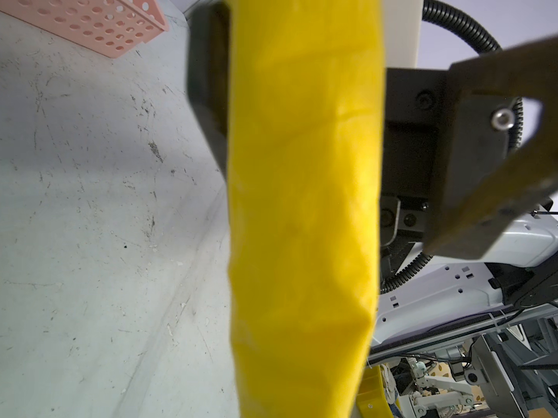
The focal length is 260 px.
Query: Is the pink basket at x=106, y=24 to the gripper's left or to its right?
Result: Left for the pink basket at x=106, y=24.
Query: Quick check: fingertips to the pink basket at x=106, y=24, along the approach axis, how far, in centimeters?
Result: Around 28.3 centimeters to go.
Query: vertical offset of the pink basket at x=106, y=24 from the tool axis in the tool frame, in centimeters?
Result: Go 14.4 centimeters up.
